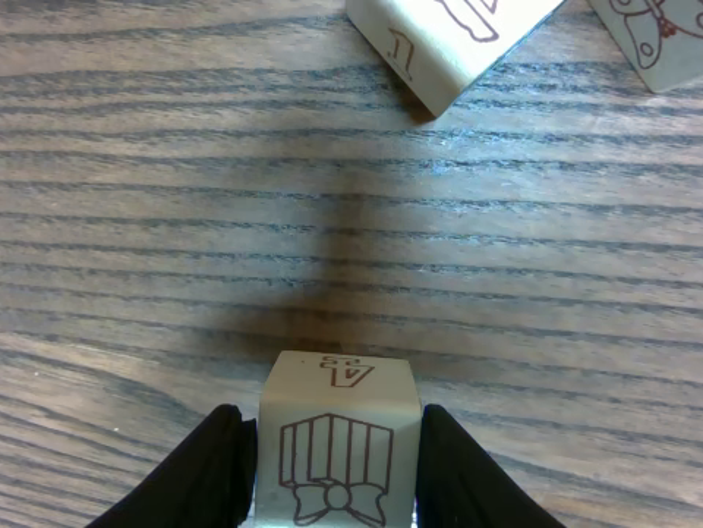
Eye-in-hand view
| fingertip-to-pale cream cube at column 336, row 431 lateral offset | right: 0.004 m |
| depth to the pale cream cube at column 336, row 431 | 0.085 m |
| vertical aim offset for the pale cream cube at column 336, row 431, gripper frame | up: 0.008 m |
